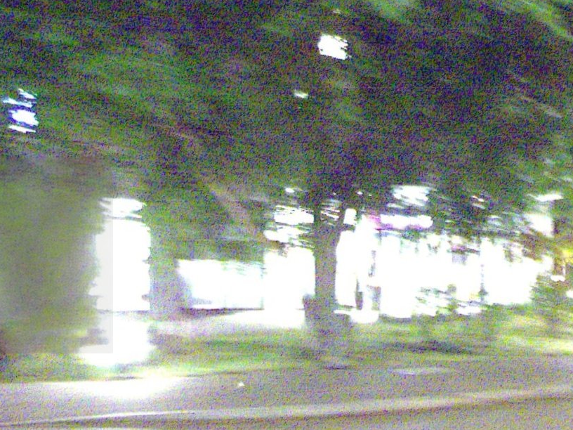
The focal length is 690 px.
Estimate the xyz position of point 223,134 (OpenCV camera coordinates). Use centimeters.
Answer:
(-91, -116, 1099)

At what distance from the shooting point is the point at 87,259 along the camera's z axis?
22191mm

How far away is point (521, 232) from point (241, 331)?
21.0ft

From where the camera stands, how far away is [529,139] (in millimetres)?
9560

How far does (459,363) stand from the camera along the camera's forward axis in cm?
979

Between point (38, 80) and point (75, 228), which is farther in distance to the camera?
point (75, 228)

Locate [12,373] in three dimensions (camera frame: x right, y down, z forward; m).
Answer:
(-3.79, 2.17, 10.26)

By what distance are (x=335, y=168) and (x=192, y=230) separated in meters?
3.43

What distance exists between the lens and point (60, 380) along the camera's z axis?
936 centimetres

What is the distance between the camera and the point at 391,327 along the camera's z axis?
15.4m

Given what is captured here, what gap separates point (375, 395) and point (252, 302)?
15.0 meters

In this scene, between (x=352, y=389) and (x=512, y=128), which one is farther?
(x=512, y=128)

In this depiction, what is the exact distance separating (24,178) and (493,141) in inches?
623

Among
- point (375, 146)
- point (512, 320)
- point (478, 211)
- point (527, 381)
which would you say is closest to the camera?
point (527, 381)

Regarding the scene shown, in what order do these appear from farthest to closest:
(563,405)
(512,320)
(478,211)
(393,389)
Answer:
(512,320)
(478,211)
(393,389)
(563,405)

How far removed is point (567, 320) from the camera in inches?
710

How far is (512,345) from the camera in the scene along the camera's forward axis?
12.0 metres

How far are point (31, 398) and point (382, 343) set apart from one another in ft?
19.1

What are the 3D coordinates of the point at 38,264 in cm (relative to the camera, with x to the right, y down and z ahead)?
(-714, 146, 2167)

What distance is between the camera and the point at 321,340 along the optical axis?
37.5ft

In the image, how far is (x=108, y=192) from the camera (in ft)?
34.6

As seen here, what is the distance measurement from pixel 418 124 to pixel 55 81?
5.57m
